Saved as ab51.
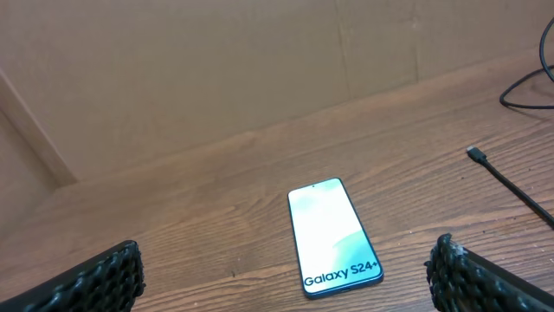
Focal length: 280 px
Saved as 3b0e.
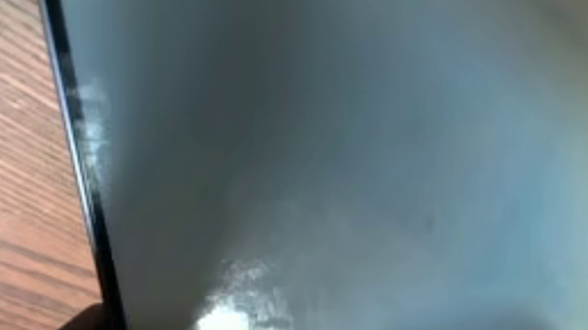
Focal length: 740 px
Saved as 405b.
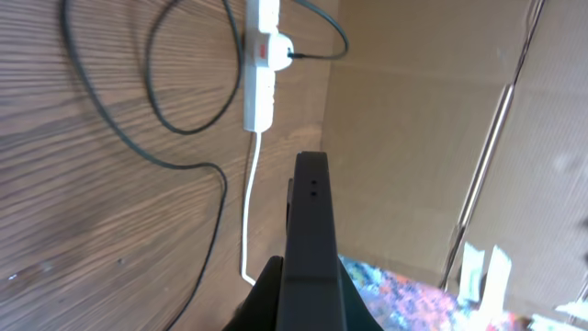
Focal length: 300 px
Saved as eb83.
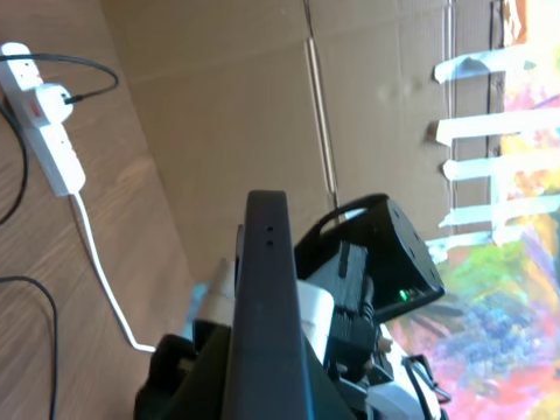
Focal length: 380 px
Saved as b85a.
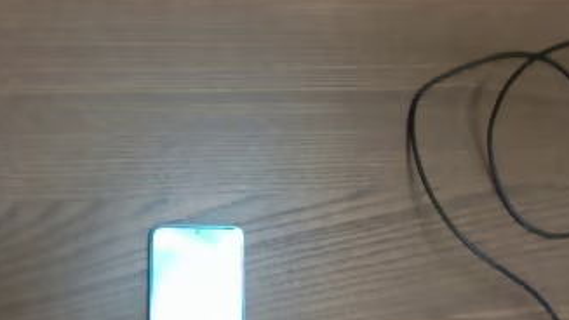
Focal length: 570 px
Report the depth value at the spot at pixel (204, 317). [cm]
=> ~43.6 cm
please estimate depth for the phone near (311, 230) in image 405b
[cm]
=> ~8.3 cm
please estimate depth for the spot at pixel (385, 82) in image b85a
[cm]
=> ~55.8 cm
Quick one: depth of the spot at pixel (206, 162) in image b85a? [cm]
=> ~48.0 cm
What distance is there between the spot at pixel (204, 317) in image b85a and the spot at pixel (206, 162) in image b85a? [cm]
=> ~12.9 cm
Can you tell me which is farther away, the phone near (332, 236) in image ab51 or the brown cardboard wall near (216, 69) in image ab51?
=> The brown cardboard wall
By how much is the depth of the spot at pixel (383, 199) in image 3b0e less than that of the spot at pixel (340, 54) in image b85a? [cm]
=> 47.2 cm
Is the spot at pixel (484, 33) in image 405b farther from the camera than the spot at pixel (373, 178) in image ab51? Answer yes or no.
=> Yes
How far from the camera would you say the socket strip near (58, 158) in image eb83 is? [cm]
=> ~50.7 cm
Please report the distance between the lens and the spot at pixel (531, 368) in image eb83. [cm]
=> ~131.4 cm
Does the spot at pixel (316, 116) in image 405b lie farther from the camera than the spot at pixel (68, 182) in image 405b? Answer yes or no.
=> Yes
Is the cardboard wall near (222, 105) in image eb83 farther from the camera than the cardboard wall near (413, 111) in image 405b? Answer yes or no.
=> Yes
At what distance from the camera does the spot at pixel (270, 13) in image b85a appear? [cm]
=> ~53.8 cm
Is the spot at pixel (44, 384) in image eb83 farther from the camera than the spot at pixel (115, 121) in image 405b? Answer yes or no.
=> Yes
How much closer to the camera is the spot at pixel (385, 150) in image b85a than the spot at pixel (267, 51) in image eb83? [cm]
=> 32.5 cm
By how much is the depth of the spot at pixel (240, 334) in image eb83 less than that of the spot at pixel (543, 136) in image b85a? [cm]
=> 52.8 cm
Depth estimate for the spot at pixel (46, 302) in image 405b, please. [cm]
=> ~25.6 cm
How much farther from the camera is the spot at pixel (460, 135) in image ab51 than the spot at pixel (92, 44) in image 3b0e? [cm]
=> 32.3 cm
